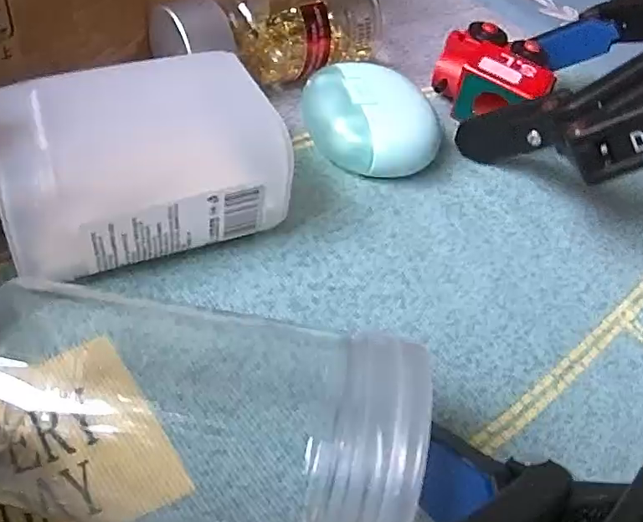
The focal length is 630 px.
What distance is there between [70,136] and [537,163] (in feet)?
0.613

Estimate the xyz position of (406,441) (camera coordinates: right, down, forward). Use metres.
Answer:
(0.016, 0.032, 0.108)

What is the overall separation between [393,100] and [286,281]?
3.26 inches

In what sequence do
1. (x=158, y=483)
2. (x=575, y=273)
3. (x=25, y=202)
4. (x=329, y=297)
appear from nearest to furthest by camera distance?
(x=158, y=483), (x=25, y=202), (x=329, y=297), (x=575, y=273)

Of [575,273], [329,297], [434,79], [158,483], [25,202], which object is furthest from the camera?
[434,79]

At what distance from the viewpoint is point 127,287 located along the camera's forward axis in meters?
0.178

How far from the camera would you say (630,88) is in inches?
7.11

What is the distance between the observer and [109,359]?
10.9 cm

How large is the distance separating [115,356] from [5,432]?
0.026 meters

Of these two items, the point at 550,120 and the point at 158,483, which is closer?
the point at 158,483

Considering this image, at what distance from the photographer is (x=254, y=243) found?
0.648ft

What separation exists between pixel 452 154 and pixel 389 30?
10.3 cm

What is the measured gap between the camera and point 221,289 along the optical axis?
0.184 m

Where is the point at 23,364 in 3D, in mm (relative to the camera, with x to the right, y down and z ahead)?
(-55, 20, 106)

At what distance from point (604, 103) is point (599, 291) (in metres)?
0.065

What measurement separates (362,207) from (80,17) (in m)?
0.129

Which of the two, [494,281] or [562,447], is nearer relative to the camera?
[562,447]

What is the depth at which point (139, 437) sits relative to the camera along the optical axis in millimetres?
104

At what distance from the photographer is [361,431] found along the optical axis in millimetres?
109

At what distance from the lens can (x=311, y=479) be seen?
0.348ft

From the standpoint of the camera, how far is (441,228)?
8.51 inches

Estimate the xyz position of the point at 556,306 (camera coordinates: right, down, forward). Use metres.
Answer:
(0.080, 0.015, 0.200)

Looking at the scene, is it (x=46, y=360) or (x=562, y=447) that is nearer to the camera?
(x=46, y=360)
